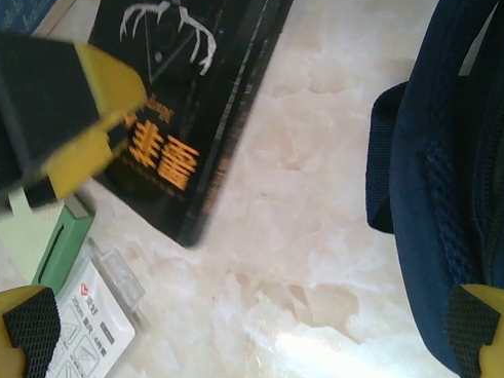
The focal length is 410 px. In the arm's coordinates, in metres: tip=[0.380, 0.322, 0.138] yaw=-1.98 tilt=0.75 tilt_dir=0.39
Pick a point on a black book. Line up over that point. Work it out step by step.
Black book: pixel (209, 36)
Spot straight below the gripper: (393, 235)
Offset right in the image ≈ -0.099 m
Offset up in the image ≈ 0.113 m
Image right, in the arm's axes = (cos(yaw), sin(yaw)) = (cos(-1.98), sin(-1.98)) = (-0.398, -0.917)
Image up, in the arm's axes = (-sin(yaw), cos(yaw)) = (0.917, -0.398)
Move = offset right × image right + offset up × image up = -0.099 × (-0.398, -0.917) + 0.113 × (0.917, -0.398) = (0.143, 0.046) m
Goal = tip + move = (0.380, 0.322) + (0.143, 0.046) = (0.523, 0.368) m
Length of the move = √(0.143² + 0.046²) = 0.150 m
Already lined up (within 0.02 m)? 0.150 ≥ 0.02, so no
